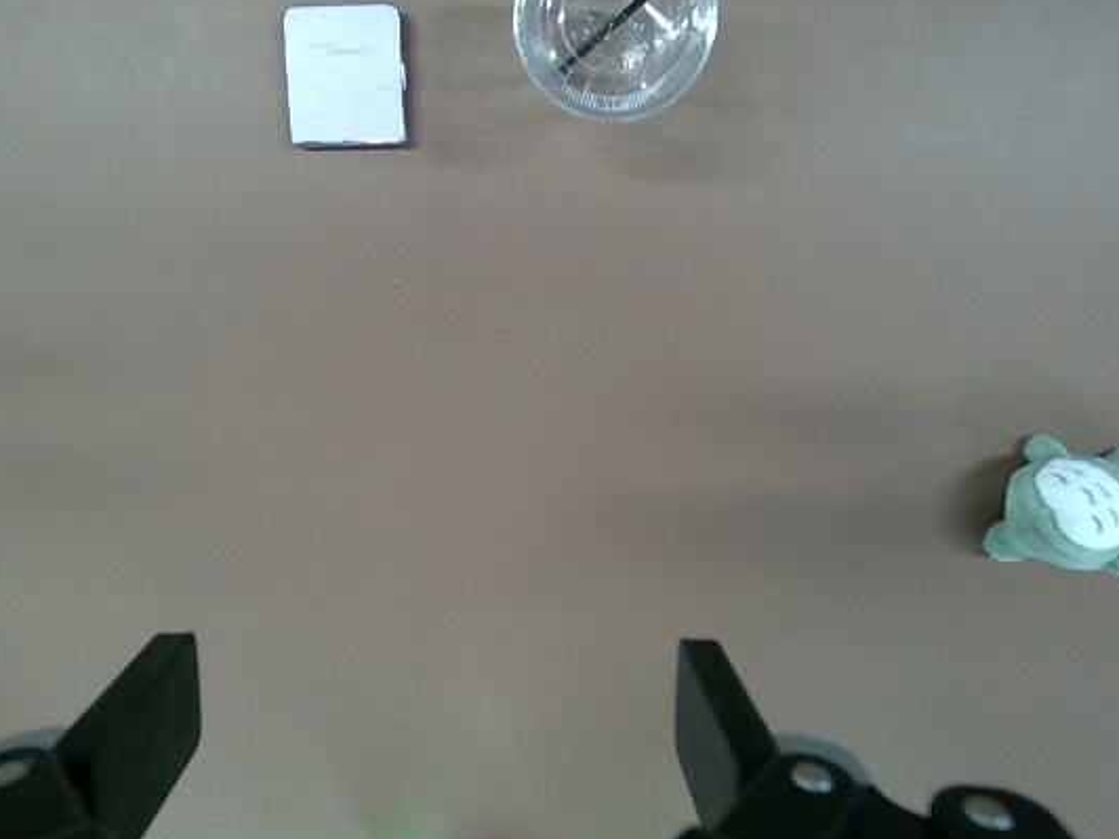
Looking at the picture, what's the actual width of the phone in cm? Leave out the unit.
Answer:
7.6
Which of the cup and the phone is the camera farther from?
Answer:
phone
Distance of the grey-green plush toy from the lens in cm? Leave out the unit.
Answer:
51.5
